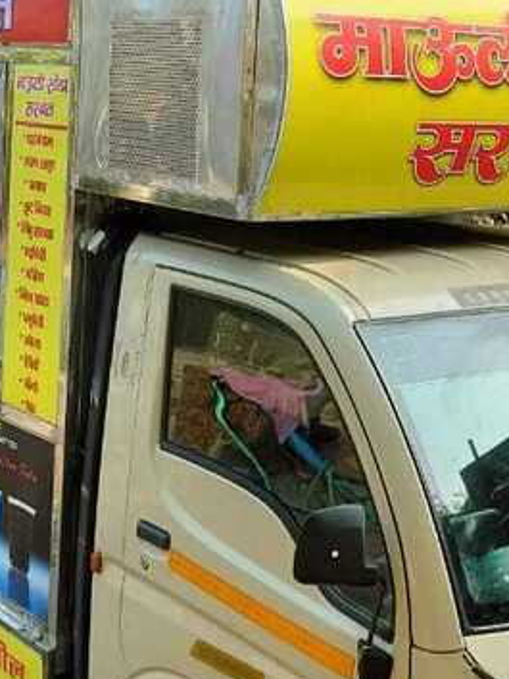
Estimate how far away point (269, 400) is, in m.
3.12
